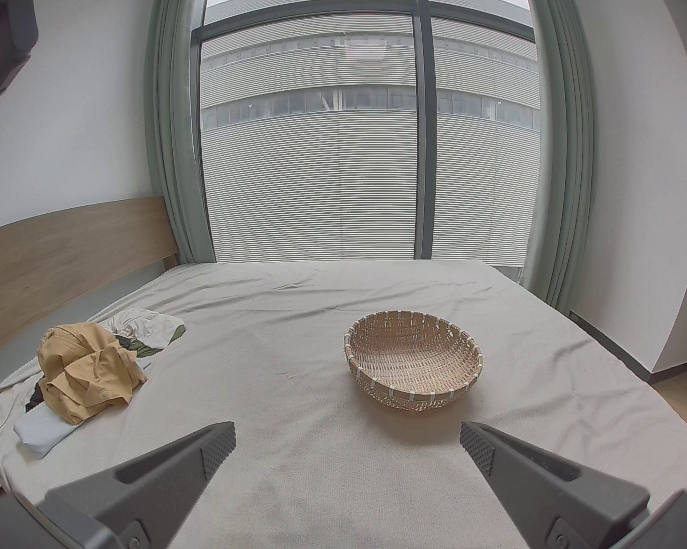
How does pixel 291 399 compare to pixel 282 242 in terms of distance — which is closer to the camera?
pixel 291 399

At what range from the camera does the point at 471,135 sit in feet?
3.970

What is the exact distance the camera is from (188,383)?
17.95 inches

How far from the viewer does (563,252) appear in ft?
3.858

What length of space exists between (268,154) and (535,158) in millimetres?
1637

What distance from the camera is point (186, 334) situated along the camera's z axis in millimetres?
656

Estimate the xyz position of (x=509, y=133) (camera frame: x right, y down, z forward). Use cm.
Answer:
(96.9, -86.4, 117.2)

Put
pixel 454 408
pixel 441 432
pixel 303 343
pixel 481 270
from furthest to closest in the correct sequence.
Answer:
pixel 481 270
pixel 303 343
pixel 454 408
pixel 441 432

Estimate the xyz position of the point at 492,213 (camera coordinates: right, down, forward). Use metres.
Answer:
(0.890, -0.384, 1.318)

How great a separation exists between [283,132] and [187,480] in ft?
5.379

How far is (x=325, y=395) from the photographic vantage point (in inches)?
16.72

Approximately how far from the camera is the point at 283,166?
142.2 centimetres

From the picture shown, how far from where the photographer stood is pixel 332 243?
153.7cm

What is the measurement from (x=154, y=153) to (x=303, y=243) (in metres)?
1.161

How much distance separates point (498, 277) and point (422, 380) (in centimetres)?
90.3

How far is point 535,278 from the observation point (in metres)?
1.282

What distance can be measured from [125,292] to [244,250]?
0.781 m

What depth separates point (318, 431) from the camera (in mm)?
345

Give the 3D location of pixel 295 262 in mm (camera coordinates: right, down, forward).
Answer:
(-282, -75, 1405)

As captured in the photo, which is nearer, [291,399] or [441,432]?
[441,432]

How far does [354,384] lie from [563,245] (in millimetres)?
1565

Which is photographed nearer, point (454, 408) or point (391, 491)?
point (391, 491)

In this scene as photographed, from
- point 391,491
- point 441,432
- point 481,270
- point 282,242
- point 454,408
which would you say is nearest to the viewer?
point 391,491
